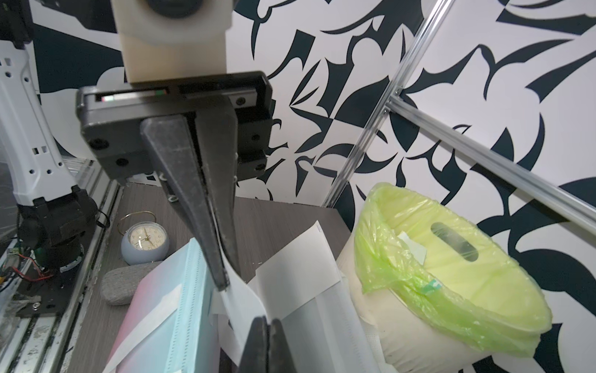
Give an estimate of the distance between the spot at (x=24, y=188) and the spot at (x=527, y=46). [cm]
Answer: roughly 91.3cm
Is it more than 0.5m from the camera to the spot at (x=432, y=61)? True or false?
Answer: true
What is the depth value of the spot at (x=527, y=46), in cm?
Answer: Maybe 54.5cm.
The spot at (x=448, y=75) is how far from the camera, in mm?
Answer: I'd estimate 677mm.
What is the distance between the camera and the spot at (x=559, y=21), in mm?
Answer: Somewhere near 508mm.
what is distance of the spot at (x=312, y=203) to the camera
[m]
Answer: The camera is 0.999m from the spot at (x=312, y=203).
